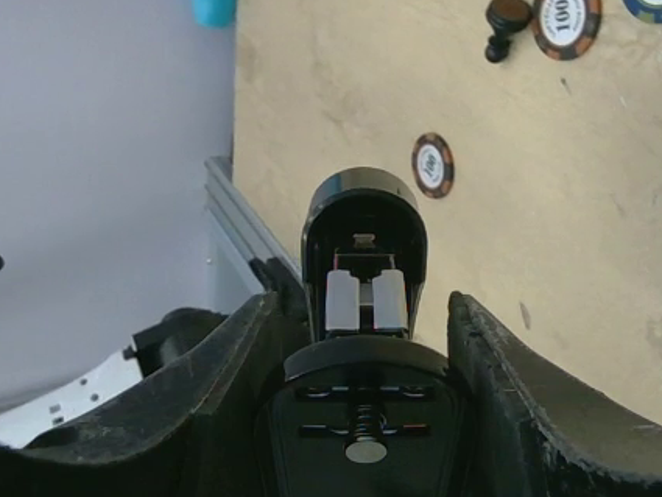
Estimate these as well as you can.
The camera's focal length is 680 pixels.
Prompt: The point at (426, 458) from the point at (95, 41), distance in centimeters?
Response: 65.4 cm

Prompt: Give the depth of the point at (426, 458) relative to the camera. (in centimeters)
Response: 11.1 cm

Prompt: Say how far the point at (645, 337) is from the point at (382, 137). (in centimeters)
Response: 22.4 cm

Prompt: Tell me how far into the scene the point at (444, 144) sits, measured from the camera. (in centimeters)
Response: 39.2 cm

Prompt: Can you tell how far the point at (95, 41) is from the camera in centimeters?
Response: 66.9 cm

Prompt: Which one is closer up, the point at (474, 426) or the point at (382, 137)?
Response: the point at (474, 426)

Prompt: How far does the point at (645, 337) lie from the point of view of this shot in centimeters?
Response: 29.1 cm

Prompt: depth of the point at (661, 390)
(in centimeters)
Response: 28.8 cm

